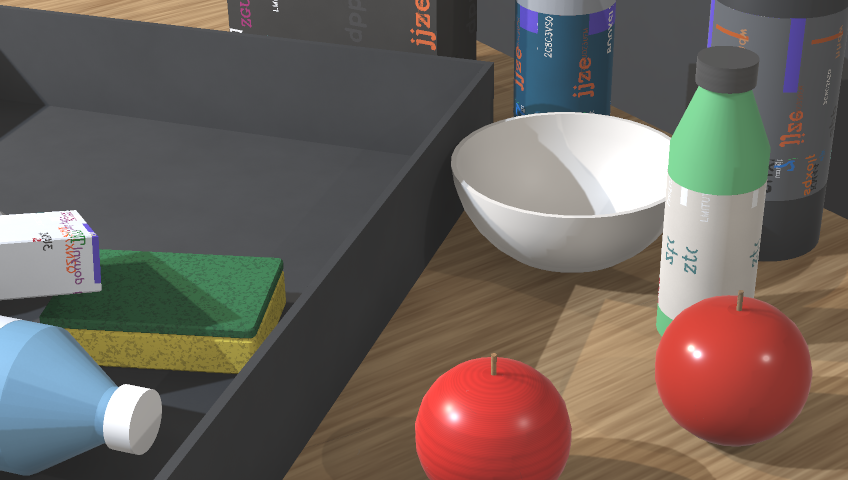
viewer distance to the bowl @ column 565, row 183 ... 90 centimetres
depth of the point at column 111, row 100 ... 103 centimetres
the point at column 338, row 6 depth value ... 97 centimetres
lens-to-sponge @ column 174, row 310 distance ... 75 centimetres
